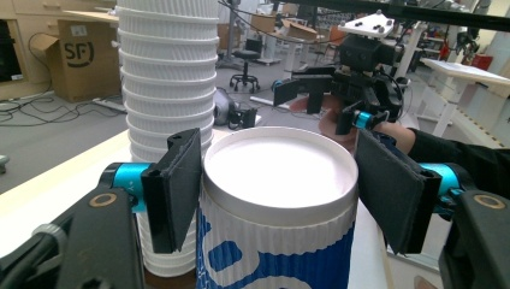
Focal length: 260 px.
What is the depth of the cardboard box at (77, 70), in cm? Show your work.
True size ≈ 64.6 cm
Edge pixels: (70, 21), (82, 100)
Size in the image = √((82 − 70)² + (100 − 21)²) = 80 px
Distance from the camera = focal length × true size ÷ size in the image = 260 × 64.6 ÷ 80 = 209.9 cm
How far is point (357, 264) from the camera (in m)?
0.36
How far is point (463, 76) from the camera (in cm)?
223.4
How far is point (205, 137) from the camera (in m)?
0.24
